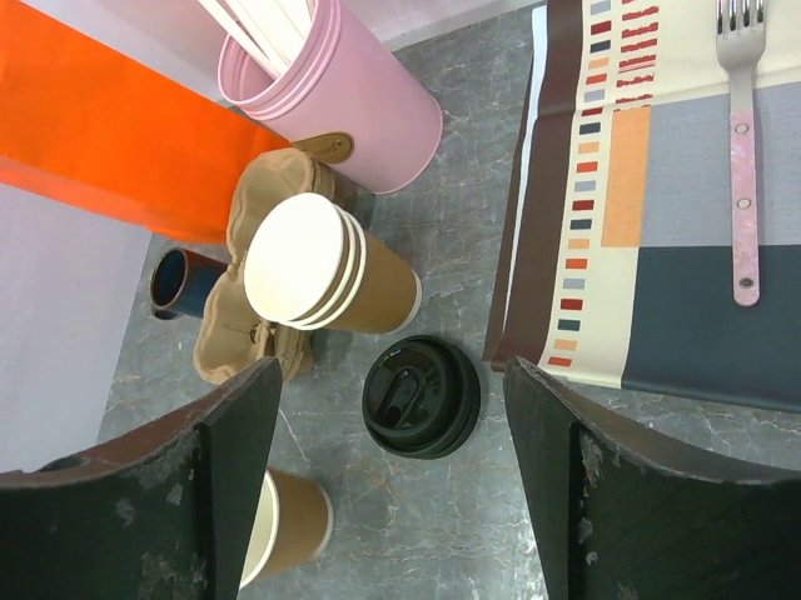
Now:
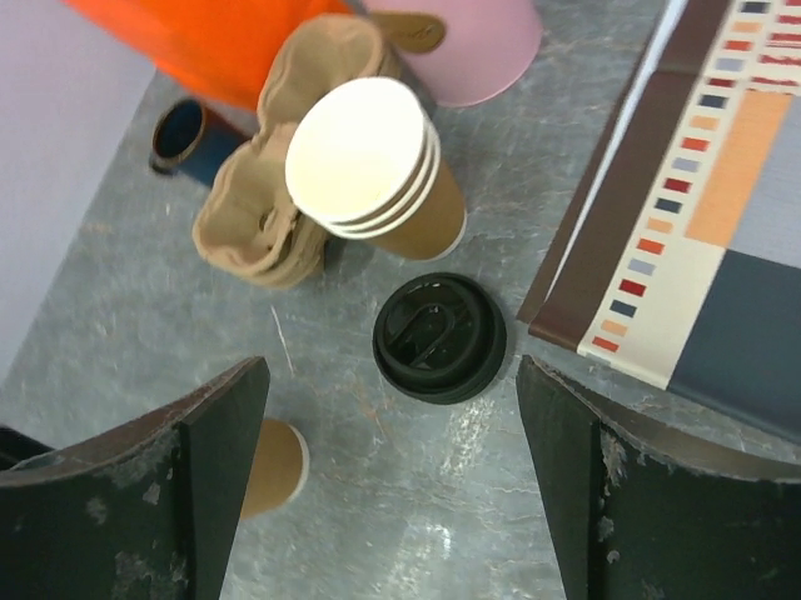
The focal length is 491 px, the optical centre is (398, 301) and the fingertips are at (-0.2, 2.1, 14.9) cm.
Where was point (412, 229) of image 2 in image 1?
[364, 306]
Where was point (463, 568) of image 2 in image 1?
out of view
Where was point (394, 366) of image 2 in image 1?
[382, 432]
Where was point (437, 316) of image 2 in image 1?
[409, 378]
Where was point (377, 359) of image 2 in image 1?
[369, 430]
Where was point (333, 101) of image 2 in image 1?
[270, 223]
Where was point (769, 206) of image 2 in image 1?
[662, 201]
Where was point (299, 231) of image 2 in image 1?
[278, 335]
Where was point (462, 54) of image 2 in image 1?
[375, 152]
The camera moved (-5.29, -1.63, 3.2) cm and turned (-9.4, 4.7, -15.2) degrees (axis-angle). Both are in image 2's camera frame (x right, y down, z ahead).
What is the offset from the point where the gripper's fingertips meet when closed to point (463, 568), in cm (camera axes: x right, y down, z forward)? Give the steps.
Match in image 1: out of view, so can't triangulate
Estimated depth ~ 30.4 cm
Right of the camera ~ 4.1 cm
Down from the camera ~ 16.7 cm
From the fingertips = (right, down, depth) - fingertips = (4.1, 16.7, 30.4) - (-0.2, 2.1, 14.9) = (4.3, 14.6, 15.5) cm
Between the fingers? no
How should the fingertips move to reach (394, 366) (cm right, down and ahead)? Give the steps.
Match in image 1: (382, 432)
Lens distortion: small
With the camera's turn undone = (382, 432) rotated by (9.4, -4.7, 15.2) degrees = (320, 336)
Shift in x = 320 - 394 = -74 px
Pixels from centre = 320 - 398 = -78 px
Depth = (focal length * move right - pixels from centre * move ahead) / shift = (491 * (-5.29) - (-78) * 3.2) / (-74) = (-2597.39 - (-249.6)) / (-74) = -2347.79 / (-74) = 31.7 cm
Right of the camera = (x - centre x) * depth / focal length = (394 - 398) * 31.7 / 491 = -0.3 cm
Down from the camera = (y - centre y) * depth / focal length = (366 - 301) * 31.7 / 491 = 4.2 cm
From the fingertips = (right, down, depth) - fingertips = (-0.3, 4.2, 31.7) - (-0.2, 2.1, 14.9) = (-0.1, 2.1, 16.8) cm
Between the fingers? no
